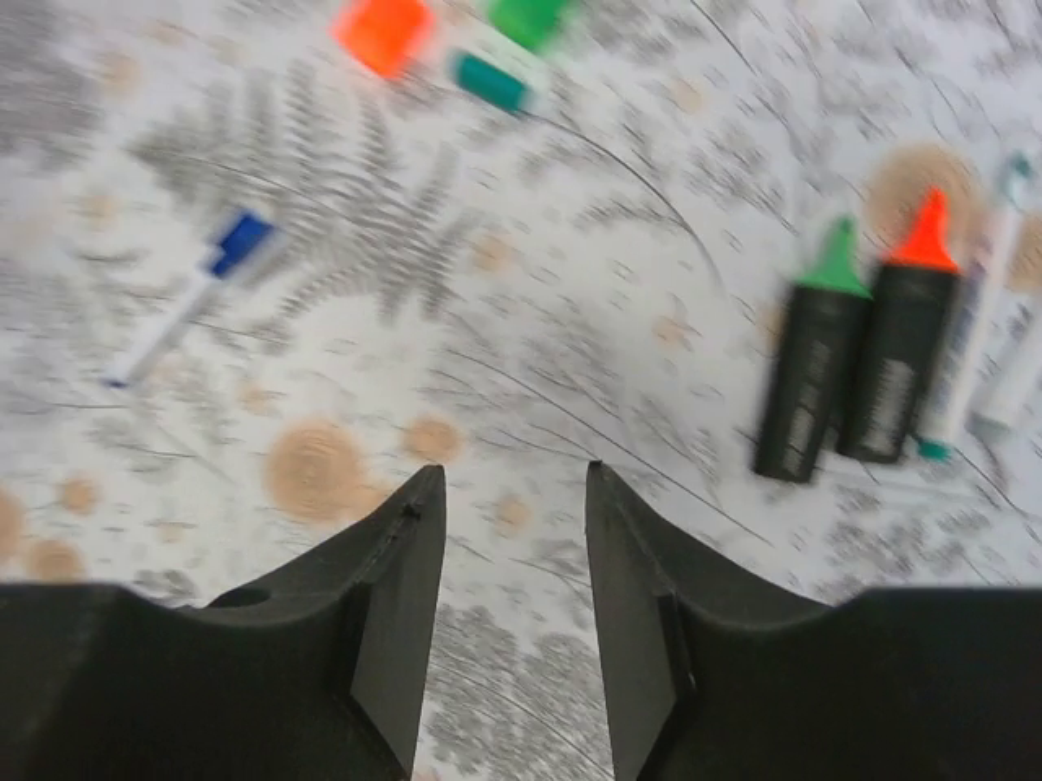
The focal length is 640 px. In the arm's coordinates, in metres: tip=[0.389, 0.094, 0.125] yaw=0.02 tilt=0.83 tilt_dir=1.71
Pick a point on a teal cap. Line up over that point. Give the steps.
Teal cap: pixel (492, 82)
Where the gripper would land: (555, 431)
Offset right in the picture ≈ -0.023 m
Offset up in the picture ≈ 0.136 m
Picture right, in the arm's axes = (cos(yaw), sin(yaw)) = (cos(0.02), sin(0.02)) = (1.000, 0.020)
Picture up, in the arm's axes = (-sin(yaw), cos(yaw)) = (-0.020, 1.000)
Move = offset right * picture right + offset up * picture up = -0.023 * (1.000, 0.020) + 0.136 * (-0.020, 1.000) = (-0.026, 0.136) m
Target = tip + move = (0.389, 0.094) + (-0.026, 0.136) = (0.363, 0.230) m
Distance to move = sqrt((-0.026)^2 + 0.136^2) = 0.138 m
Lined up before moving (within 0.02 m)? 0.138 >= 0.02, so no
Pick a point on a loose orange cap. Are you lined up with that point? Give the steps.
Loose orange cap: pixel (386, 31)
Where the gripper would land: (555, 431)
Offset right in the picture ≈ -0.064 m
Offset up in the picture ≈ 0.157 m
Picture right, in the arm's axes = (cos(yaw), sin(yaw)) = (cos(0.02), sin(0.02)) = (1.000, 0.020)
Picture up, in the arm's axes = (-sin(yaw), cos(yaw)) = (-0.020, 1.000)
Move = offset right * picture right + offset up * picture up = -0.064 * (1.000, 0.020) + 0.157 * (-0.020, 1.000) = (-0.067, 0.156) m
Target = tip + move = (0.389, 0.094) + (-0.067, 0.156) = (0.322, 0.250) m
Distance to move = sqrt((-0.067)^2 + 0.156^2) = 0.170 m
Lined up (within 0.02 m)? 0.170 >= 0.02, so no
